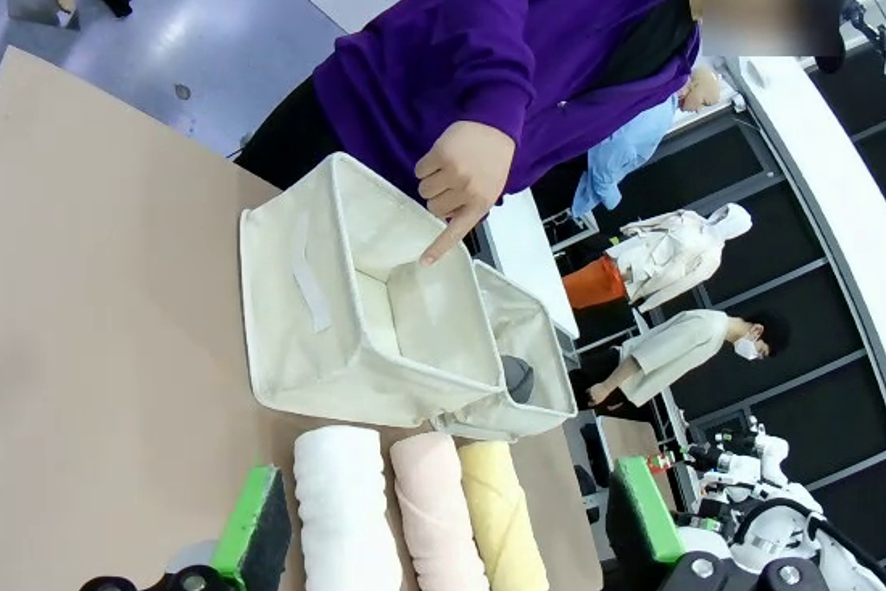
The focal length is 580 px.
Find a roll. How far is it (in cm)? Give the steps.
Location: (435, 516)
Edges: (405, 539), (469, 523)
Span in pixels = sqrt((469 - 405)^2 + (539 - 523)^2) = 66 px
True span ≈ 7.2 cm
Distance = focal length * true span / span in pixels = 580 * 7.2 / 66 = 63.3 cm
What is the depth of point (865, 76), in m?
3.692
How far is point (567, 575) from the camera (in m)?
0.964
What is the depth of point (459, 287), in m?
0.755
